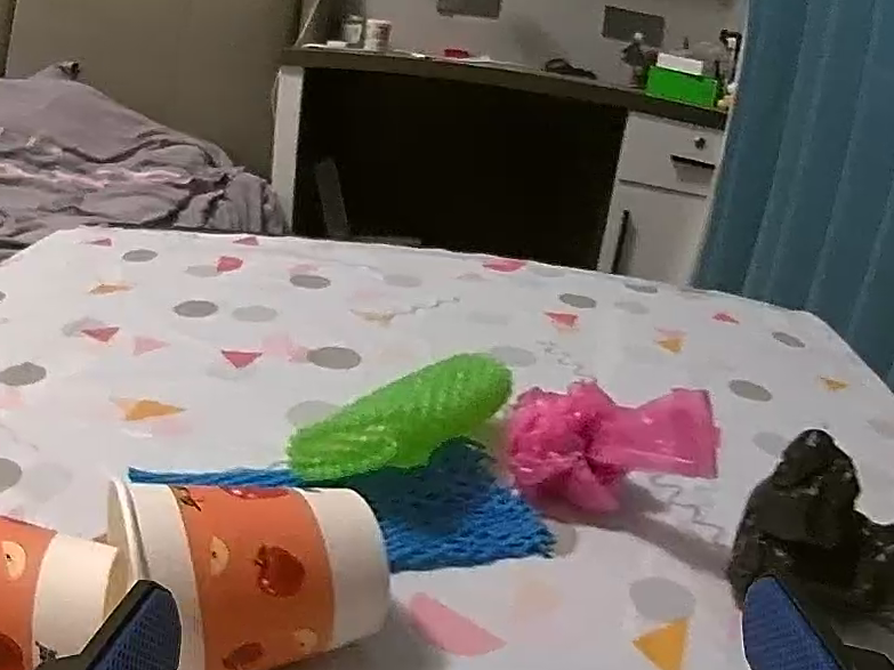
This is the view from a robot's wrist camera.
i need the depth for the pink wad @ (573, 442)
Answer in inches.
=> 11.9 in
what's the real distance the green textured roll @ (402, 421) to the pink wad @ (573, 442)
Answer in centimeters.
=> 7.5 cm
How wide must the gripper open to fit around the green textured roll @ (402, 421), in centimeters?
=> 3.8 cm
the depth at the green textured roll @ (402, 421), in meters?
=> 0.290 m
